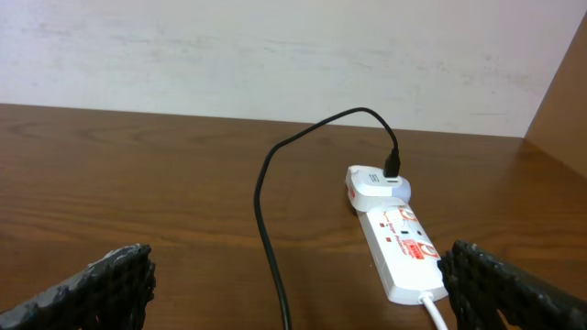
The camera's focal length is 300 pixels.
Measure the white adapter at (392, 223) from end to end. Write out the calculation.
Actual span: about 16.2 cm
Opposite edges: (371, 167), (423, 302)
Span in pixels = sqrt((423 - 371)^2 + (302 - 167)^2) = 145 px
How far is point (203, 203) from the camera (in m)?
0.386
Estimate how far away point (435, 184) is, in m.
0.461
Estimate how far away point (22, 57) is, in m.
0.536
